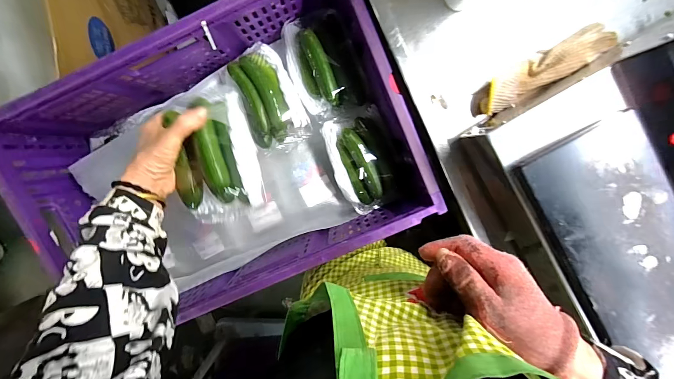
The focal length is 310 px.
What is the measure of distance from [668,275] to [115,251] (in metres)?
0.590

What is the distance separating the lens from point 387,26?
1.362ft

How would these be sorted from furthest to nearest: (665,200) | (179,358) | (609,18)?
(179,358) → (609,18) → (665,200)

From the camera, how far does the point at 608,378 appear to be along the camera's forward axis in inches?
9.09

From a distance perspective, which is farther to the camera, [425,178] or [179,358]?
[179,358]

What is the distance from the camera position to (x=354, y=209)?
0.574 metres

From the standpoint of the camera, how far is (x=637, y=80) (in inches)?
12.60

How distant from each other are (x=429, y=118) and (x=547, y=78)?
14.9 cm

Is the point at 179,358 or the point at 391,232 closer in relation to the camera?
the point at 391,232

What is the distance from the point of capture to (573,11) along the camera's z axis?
429 millimetres

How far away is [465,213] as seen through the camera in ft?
1.458

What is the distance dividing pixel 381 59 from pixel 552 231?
29.9cm

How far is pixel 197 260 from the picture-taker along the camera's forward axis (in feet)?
2.038

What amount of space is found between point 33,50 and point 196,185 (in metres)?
1.109

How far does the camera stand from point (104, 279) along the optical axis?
31.2 cm

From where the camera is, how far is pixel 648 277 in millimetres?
349

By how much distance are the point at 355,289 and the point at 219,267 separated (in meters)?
0.326

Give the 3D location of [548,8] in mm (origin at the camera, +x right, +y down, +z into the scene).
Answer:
(287, -245, 427)

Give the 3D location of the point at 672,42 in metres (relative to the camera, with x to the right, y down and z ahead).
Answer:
(0.307, -0.135, 0.288)

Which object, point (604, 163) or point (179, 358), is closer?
point (604, 163)

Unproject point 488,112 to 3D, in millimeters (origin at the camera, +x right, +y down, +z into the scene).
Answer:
(202, -103, 421)

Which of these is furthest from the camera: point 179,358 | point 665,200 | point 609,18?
point 179,358

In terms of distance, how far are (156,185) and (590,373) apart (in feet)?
1.514
